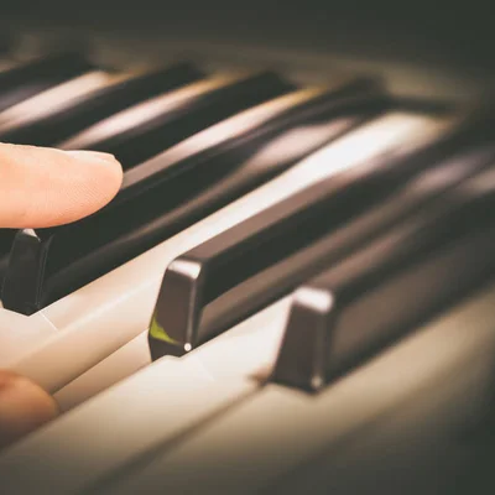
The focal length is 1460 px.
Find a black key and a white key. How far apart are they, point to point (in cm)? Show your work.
Black key: pixel (181, 192), depth ≈ 26.0 cm
White key: pixel (131, 280), depth ≈ 24.5 cm
Gap in the image plane ≈ 1.8 cm
Depth gap = 26.0 - 24.5 = 1.5 cm
Straight-line distance = sqrt(gap in the image plane^2 + depth gap^2) = sqrt(1.8^2 + 1.5^2) = 2.3 cm
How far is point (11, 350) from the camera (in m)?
0.230
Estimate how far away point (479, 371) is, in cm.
20.1
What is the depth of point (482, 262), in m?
0.218
